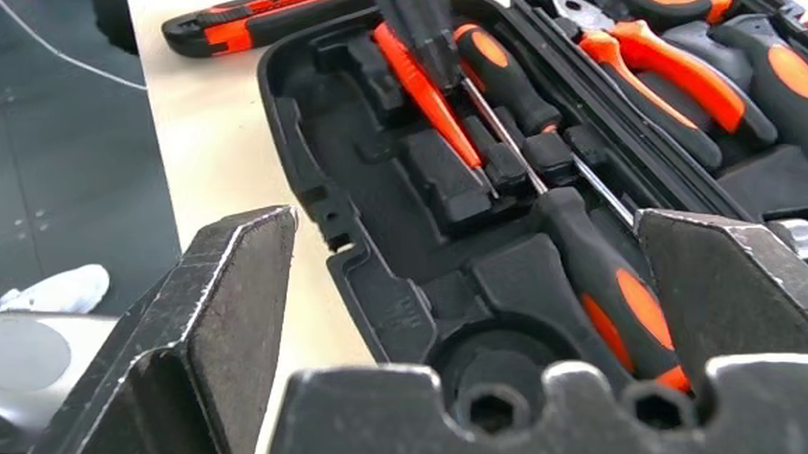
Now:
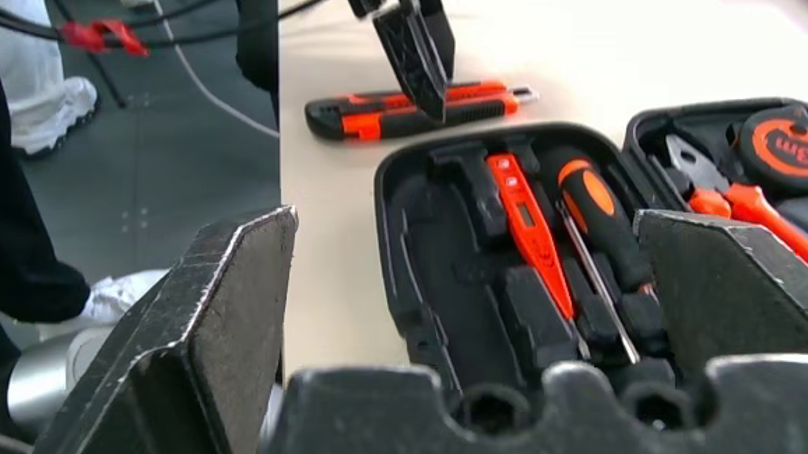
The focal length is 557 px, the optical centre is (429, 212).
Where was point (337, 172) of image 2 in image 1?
[218, 84]
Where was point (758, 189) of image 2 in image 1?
[642, 22]
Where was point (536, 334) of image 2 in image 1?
[446, 188]
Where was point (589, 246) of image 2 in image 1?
[488, 101]
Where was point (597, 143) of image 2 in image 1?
[482, 5]
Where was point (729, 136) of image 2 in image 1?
out of view
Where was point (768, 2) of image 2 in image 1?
out of view
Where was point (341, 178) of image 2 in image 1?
[223, 88]
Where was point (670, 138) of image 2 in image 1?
out of view
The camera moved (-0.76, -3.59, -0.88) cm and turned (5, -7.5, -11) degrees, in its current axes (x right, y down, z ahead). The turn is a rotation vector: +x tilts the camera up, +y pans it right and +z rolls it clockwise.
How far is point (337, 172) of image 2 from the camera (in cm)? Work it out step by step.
Match in image 1: (218, 84)
Lens distortion: small
Corrected for the turn = (218, 84) rotated by (-5, 7.5, 11) degrees = (322, 109)
Disparity in y = 109 - 172 = -63 px
Pixels from centre = 109 - 212 = -103 px
Depth = (focal length · move down - pixels from centre · move ahead) / disparity = (557 · (-3.59) - (-103) · (-0.88)) / (-63) = (-1999.63 - 90.64) / (-63) = -2090.27 / (-63) = 33.2 cm
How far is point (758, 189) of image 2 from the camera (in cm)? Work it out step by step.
Match in image 1: (642, 22)
Lens distortion: small
Corrected for the turn = (642, 22) rotated by (-5, 7.5, 11) degrees = (754, 117)
Disparity in y = 117 - 189 = -72 px
Pixels from centre = 117 - 212 = -95 px
Depth = (focal length · move down - pixels from centre · move ahead) / disparity = (557 · (-3.59) - (-95) · (-0.88)) / (-72) = (-1999.63 - 83.6) / (-72) = -2083.23 / (-72) = 28.9 cm
